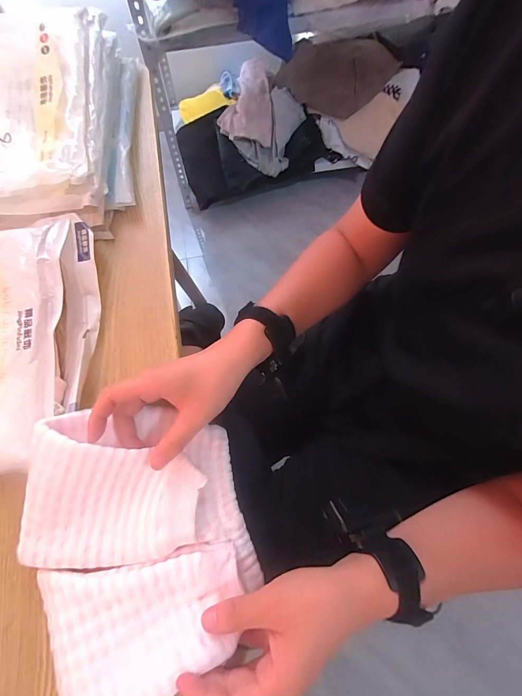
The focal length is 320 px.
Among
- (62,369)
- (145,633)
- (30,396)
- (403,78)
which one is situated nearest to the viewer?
(145,633)

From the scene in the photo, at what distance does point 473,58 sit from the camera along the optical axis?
0.667 ft

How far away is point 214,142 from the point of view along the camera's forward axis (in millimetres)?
1106

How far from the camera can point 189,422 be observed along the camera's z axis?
0.276 meters

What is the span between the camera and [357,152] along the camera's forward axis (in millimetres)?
1172

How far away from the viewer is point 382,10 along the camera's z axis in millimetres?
761

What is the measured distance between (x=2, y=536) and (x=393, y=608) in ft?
1.195

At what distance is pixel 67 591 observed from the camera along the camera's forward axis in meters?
0.265

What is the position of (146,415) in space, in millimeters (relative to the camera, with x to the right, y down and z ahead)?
(-115, 68, 317)

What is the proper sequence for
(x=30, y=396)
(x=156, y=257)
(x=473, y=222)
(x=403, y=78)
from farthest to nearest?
(x=403, y=78) → (x=156, y=257) → (x=30, y=396) → (x=473, y=222)

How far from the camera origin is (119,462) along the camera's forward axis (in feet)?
0.906

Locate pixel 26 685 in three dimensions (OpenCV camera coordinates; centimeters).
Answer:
(-20.0, 28.8, 26.9)

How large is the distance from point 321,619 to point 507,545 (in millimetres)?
184

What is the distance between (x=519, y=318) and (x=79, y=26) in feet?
2.053

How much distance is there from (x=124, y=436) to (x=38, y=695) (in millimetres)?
225

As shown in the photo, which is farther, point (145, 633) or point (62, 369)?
point (62, 369)

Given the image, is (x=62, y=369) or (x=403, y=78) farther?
(x=403, y=78)

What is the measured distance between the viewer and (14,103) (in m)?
0.402

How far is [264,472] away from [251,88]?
1264 millimetres

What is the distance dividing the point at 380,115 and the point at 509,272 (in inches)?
47.11

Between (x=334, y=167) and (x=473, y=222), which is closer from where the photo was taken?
(x=473, y=222)

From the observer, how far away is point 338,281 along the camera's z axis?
0.372m

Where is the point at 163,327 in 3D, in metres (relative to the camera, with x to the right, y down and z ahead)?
(-0.116, -0.024, 0.371)
